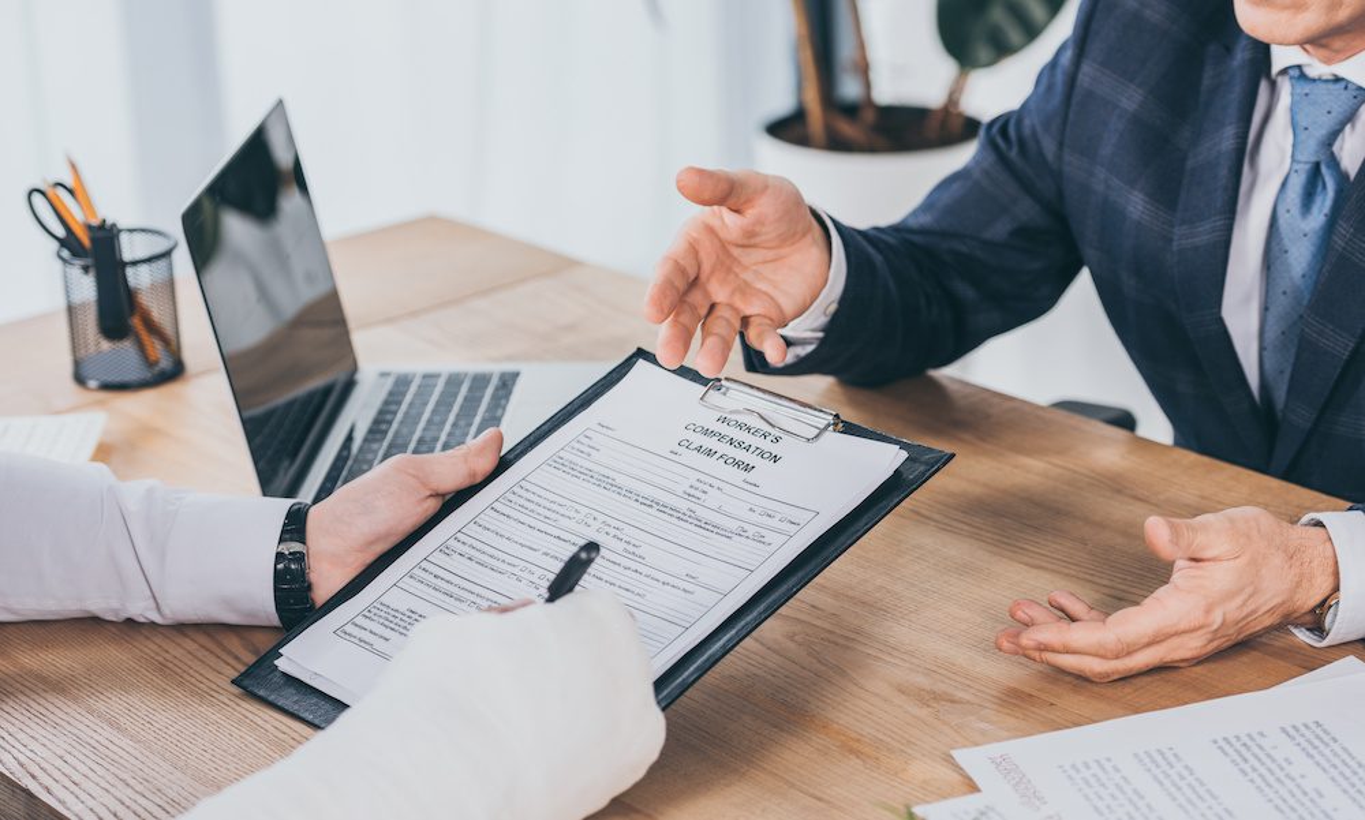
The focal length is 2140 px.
- From end to end, how long is the clipboard at pixel <729, 628>?
Options: 0.4 m | 1.9 m | 0.9 m | 4.0 m
- 0.4 m
- Along the viewing direction, how far away is the laptop keyboard at pixel <423, 419>?
Options: 0.5 m | 0.8 m | 1.4 m | 2.4 m
- 1.4 m
- The white plant pot at pixel <860, 178> to the clipboard at pixel <729, 628>, how far?
Options: 0.8 m | 1.4 m | 0.5 m | 2.3 m
- 1.4 m
